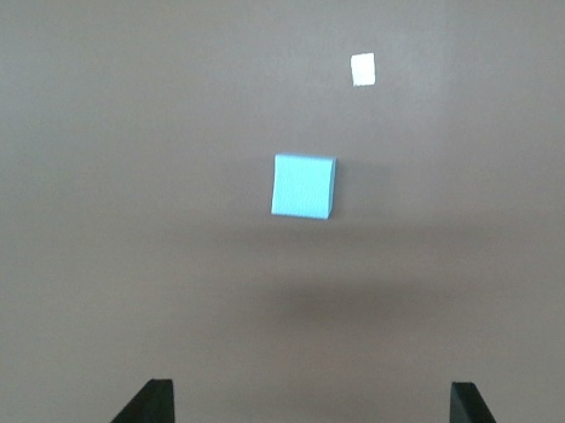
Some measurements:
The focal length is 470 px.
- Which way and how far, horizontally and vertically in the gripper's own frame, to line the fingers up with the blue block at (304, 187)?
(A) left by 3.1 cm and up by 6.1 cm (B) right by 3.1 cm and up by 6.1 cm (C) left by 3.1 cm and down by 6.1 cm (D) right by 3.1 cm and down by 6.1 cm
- A
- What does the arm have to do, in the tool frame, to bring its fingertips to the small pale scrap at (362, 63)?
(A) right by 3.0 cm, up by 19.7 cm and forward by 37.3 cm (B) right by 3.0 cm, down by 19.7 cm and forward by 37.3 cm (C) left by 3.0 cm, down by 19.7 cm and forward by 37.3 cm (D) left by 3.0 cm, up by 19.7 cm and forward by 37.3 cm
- A
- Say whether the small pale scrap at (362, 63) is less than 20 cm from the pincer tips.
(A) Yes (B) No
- B
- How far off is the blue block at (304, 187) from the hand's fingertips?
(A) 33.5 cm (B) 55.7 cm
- A
